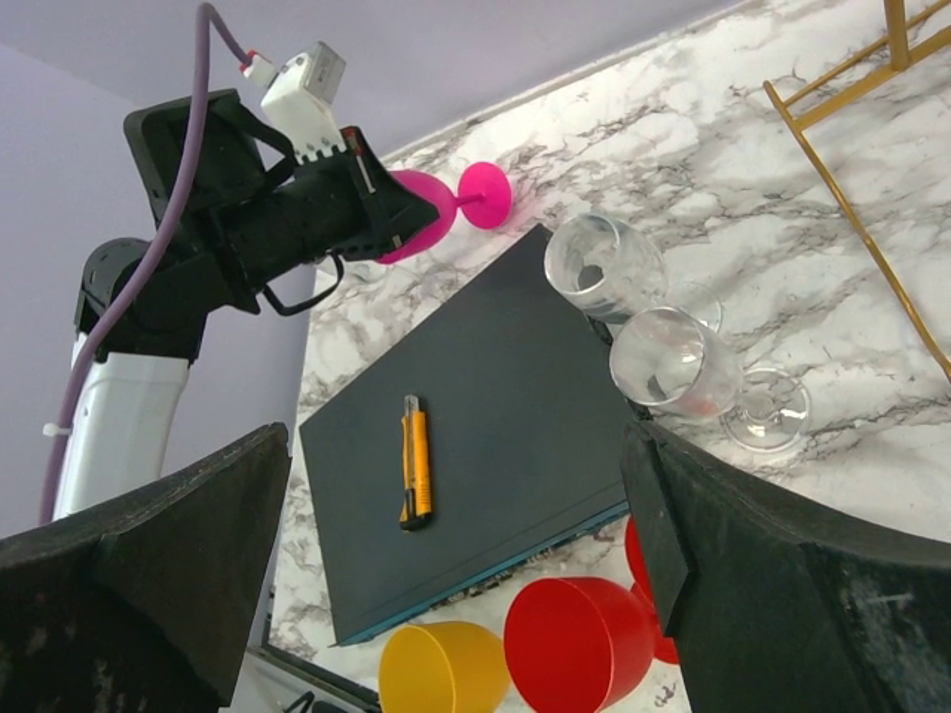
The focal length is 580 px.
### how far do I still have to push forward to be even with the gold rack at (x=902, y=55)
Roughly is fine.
33 cm

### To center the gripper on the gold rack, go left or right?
right

